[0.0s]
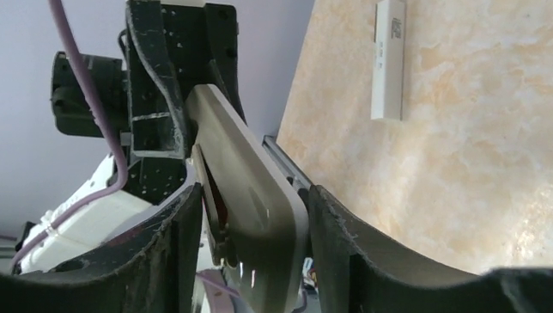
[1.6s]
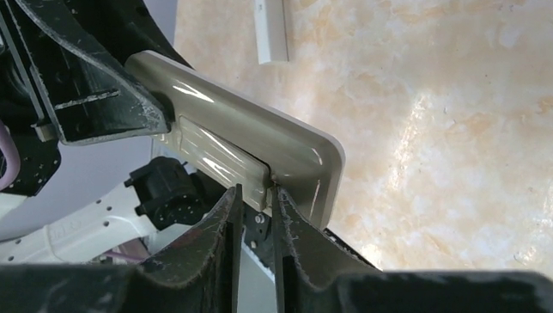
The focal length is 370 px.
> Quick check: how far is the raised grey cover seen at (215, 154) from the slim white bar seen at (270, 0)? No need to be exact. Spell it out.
Thirty-two centimetres
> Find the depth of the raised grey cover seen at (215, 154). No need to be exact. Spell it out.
Seventeen centimetres
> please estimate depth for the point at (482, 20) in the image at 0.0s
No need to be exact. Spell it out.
Thirty-seven centimetres
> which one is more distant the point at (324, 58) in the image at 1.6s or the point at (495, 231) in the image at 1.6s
The point at (324, 58) in the image at 1.6s
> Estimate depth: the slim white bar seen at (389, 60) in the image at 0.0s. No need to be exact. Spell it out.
Forty-five centimetres
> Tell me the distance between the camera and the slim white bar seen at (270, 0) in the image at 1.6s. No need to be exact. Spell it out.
Forty-three centimetres
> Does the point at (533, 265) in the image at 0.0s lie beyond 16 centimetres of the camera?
Yes
